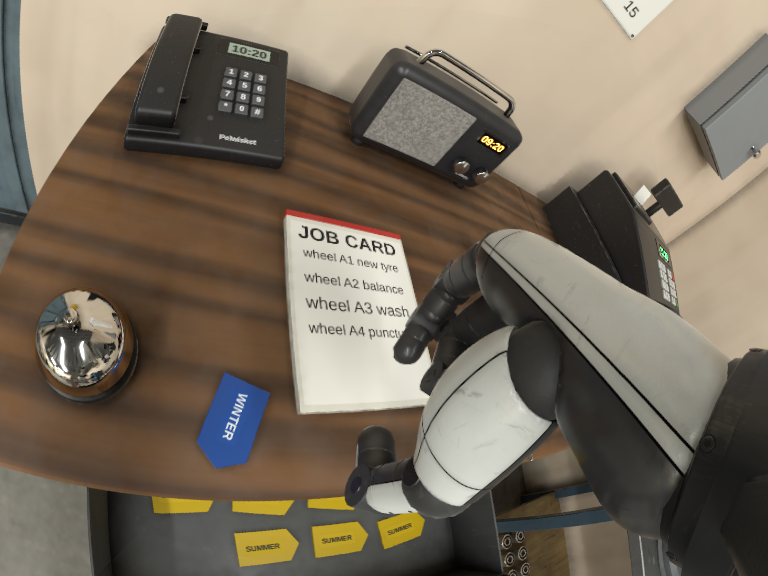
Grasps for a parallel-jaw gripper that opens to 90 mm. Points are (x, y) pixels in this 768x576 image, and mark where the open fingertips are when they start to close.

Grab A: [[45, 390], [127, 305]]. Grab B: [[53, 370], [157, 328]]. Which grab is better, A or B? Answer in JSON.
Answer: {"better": "A", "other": "finger_hits_object"}

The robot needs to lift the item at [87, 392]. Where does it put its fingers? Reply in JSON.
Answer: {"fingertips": [[37, 378], [135, 317]]}

